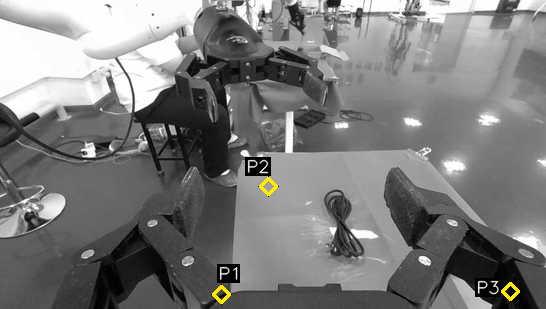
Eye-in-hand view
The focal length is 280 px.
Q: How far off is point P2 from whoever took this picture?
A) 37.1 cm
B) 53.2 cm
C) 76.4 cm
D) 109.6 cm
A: C
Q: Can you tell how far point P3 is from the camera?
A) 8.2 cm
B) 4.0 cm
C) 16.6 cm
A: A
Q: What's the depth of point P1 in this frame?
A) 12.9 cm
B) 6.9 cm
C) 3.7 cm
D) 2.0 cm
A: B
